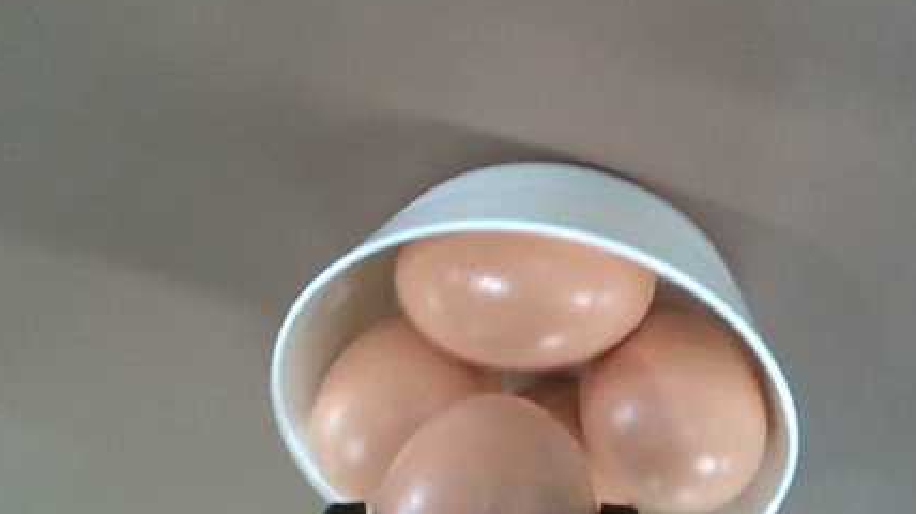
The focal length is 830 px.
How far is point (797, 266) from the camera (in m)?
0.21
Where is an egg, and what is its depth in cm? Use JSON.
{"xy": [523, 300], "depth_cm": 17.6}
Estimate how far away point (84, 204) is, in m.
0.23
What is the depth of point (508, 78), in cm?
19.1
